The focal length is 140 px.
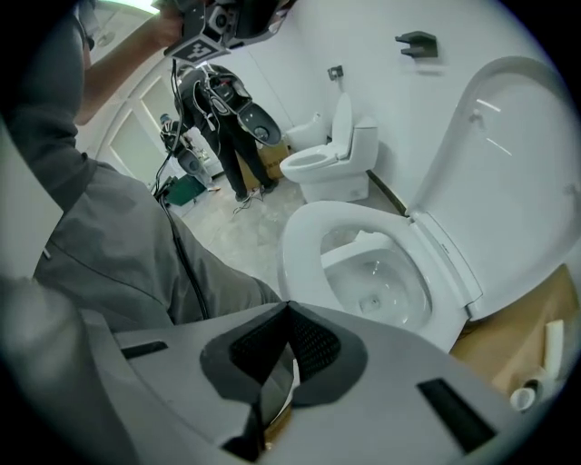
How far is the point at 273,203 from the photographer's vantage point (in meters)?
1.419

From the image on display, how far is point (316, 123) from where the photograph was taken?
1.536m

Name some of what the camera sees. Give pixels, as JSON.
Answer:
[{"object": "broad white lid", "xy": [516, 163]}, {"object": "white ceramic toilet bowl", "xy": [400, 272]}]

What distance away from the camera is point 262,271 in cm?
95.9

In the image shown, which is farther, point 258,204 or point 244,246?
point 258,204

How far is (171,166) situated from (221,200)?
1.960 metres

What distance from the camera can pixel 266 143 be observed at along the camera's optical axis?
1070 mm

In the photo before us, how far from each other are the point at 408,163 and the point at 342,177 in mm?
474

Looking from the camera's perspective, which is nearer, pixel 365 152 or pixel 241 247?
pixel 365 152

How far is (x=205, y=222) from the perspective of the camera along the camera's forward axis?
1644 mm

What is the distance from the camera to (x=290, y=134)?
173.8 cm

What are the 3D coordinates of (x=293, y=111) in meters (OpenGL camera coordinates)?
(0.073, 2.079, -1.837)

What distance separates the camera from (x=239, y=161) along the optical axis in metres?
1.351

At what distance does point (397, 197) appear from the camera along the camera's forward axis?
2.919 feet

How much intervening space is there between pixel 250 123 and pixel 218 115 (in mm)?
278

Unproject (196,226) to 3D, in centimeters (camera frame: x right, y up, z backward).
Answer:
(-125.8, 12.2, -165.9)

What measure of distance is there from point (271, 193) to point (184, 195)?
2065mm

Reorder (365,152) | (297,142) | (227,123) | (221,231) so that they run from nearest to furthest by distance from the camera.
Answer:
(365,152), (227,123), (221,231), (297,142)
